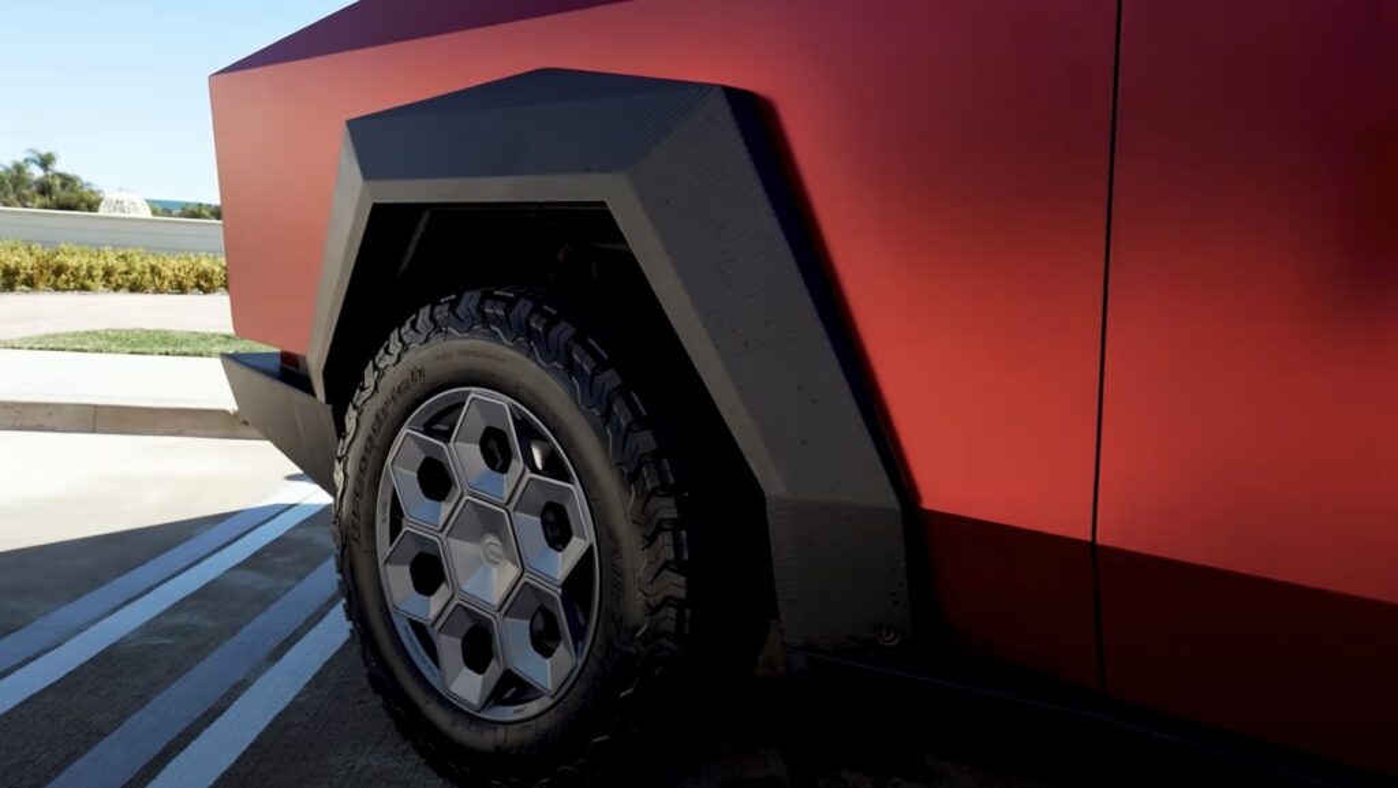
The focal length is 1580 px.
**Question:** The black tire sidewall seen at (609, 546) — real length? I need it in metres. Round it. Answer in JSON.
**Answer:** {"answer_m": 0.8}

**Question:** Estimate how far from the lens the black tire sidewall seen at (609, 546) is. I need it in metres. Round it. Answer in JSON.
**Answer:** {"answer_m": 2.6}

**Question:** How far is the angular wheel arch seen at (698, 284) from me, looking through this camera? I need it in metres. Round it. Answer in JSON.
**Answer:** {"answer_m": 2.4}

